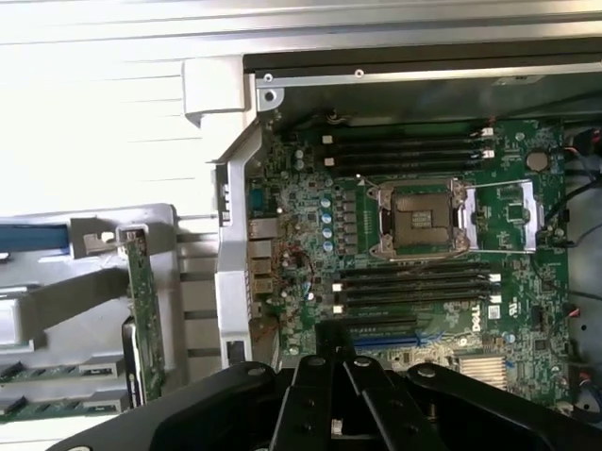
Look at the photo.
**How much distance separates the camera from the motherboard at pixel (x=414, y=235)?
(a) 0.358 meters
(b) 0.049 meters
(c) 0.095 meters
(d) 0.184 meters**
a

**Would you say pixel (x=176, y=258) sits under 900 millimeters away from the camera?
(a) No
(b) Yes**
b

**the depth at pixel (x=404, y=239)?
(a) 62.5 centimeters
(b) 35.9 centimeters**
b

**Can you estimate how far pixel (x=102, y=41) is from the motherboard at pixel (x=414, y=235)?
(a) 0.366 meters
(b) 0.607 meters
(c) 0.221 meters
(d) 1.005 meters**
a

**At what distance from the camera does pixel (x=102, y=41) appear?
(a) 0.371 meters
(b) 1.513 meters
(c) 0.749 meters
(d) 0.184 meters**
a

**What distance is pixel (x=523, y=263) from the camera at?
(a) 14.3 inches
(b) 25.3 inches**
a

